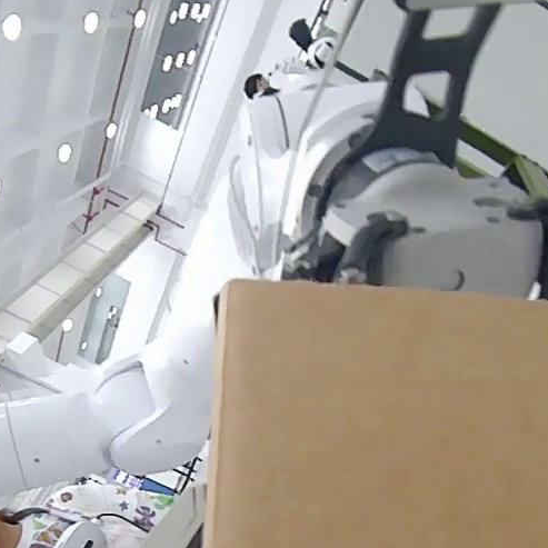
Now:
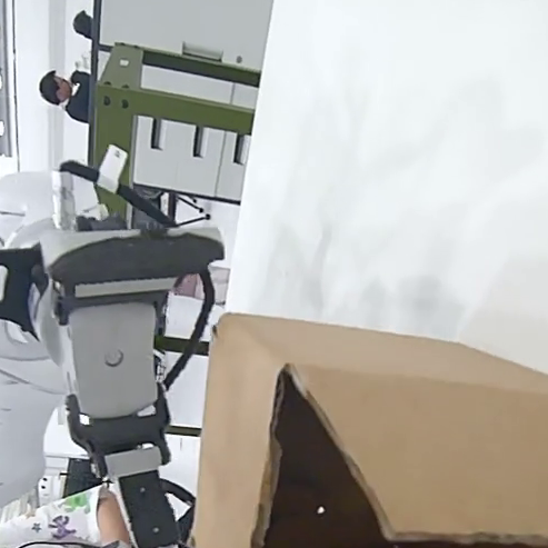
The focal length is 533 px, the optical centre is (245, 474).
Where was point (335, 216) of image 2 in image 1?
out of view
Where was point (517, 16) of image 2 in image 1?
out of view
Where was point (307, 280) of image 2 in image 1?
out of view
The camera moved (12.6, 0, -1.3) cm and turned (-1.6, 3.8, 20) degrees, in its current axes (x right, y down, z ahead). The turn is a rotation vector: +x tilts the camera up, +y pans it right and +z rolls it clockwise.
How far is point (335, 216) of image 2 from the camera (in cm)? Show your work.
In image 1: out of view, so can't triangulate
Estimated depth ≈ 28.0 cm
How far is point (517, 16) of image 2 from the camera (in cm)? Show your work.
In image 1: out of view, so can't triangulate
Estimated depth ≈ 14.3 cm
